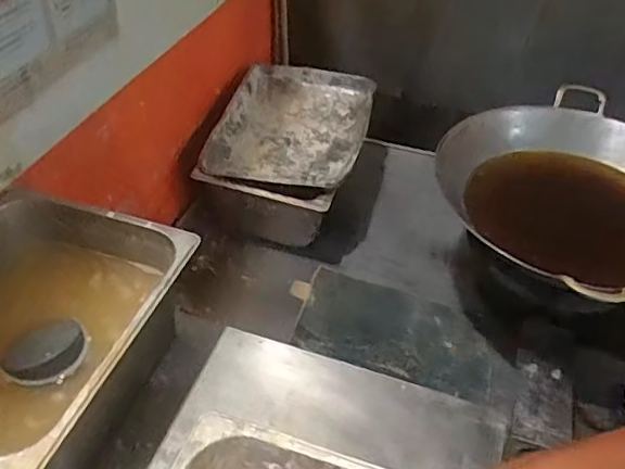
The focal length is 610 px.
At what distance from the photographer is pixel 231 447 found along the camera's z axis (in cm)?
54.5

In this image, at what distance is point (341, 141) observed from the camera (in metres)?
1.216

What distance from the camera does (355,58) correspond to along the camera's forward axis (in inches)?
55.35

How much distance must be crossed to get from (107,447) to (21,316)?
0.591 ft

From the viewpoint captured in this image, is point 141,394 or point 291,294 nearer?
point 141,394

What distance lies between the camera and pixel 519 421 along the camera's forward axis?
874 mm

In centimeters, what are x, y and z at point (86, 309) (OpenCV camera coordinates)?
(-26.6, 8.9, 71.4)

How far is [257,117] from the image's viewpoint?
1257 millimetres

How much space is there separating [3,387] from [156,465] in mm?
183

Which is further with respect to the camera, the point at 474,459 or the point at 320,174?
the point at 320,174

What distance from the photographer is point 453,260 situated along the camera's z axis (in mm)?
1206

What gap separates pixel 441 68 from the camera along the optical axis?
1343mm

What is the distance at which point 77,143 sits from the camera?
932mm

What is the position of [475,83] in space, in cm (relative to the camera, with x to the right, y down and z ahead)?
(35.3, -32.7, 131.1)

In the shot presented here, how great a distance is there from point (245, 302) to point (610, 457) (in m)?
0.794

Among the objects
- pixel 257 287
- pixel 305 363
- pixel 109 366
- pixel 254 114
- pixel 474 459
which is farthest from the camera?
pixel 254 114

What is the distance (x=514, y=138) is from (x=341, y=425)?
2.282 ft

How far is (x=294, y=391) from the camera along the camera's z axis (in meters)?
0.734

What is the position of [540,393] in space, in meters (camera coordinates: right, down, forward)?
(0.342, 0.238, 0.908)

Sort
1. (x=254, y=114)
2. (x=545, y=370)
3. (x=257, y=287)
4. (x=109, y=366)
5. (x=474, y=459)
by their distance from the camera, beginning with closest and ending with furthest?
(x=109, y=366), (x=474, y=459), (x=545, y=370), (x=257, y=287), (x=254, y=114)

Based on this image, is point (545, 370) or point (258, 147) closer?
point (545, 370)

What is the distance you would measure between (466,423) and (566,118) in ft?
2.174

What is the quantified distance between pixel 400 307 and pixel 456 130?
335mm
